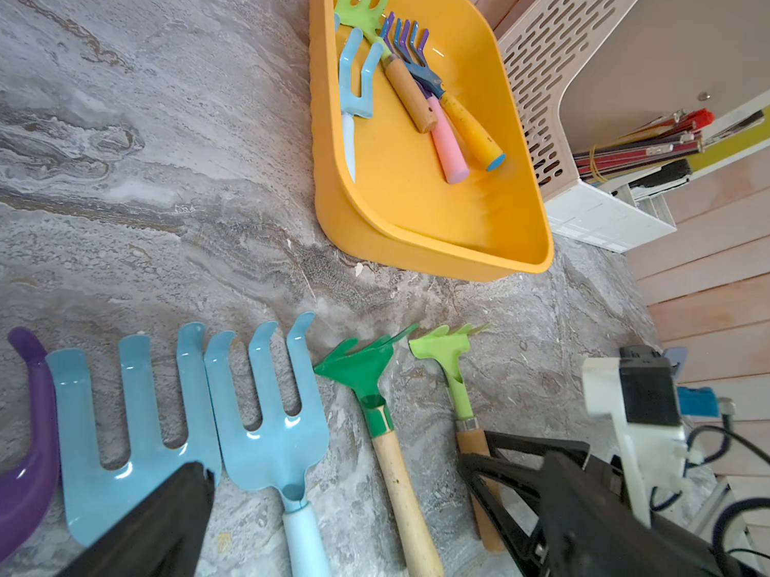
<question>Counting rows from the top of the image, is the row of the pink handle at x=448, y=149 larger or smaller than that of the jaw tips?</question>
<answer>Smaller.</answer>
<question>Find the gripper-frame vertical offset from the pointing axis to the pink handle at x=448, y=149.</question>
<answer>Up by 3.4 centimetres.</answer>
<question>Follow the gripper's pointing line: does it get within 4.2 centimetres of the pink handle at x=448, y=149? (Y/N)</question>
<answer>N.</answer>
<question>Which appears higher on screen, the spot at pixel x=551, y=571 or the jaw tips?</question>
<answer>The jaw tips.</answer>
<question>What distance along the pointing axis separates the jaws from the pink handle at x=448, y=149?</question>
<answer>Around 33.5 centimetres.</answer>
